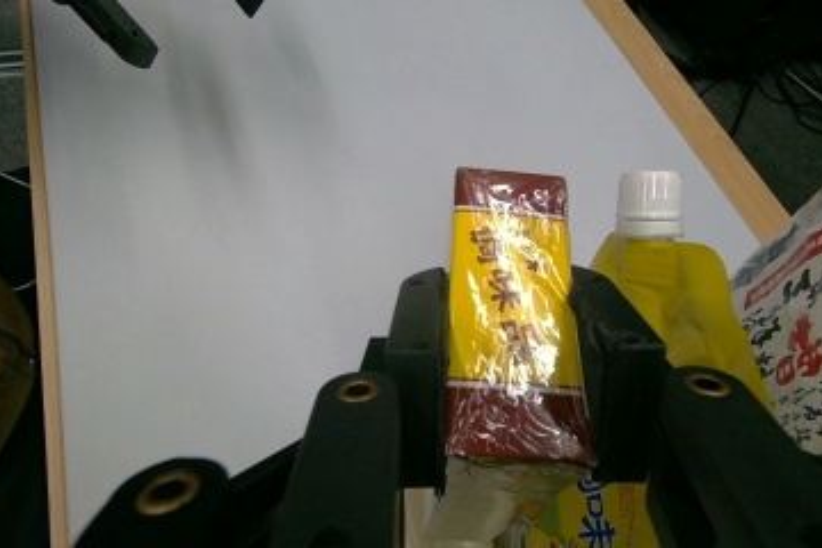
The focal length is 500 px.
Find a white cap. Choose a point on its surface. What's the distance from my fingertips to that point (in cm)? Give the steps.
Where the fingertips would meet: pixel (497, 302), depth ~ 11.2 cm
White cap: pixel (649, 202), depth ~ 15.2 cm
Forward = object depth - fingertip depth = 15.2 - 11.2 = 4.0 cm
Right of the fingertips ~ 5.0 cm
Down from the fingertips ~ -2.9 cm
Total distance = sqrt(forward**2 + right**2 + down**2) = sqrt(4.0**2 + 5.0**2 + (-2.9)**2) = 7.0 cm
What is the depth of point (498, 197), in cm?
11.6
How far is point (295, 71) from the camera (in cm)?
41.8
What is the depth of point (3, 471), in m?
0.31
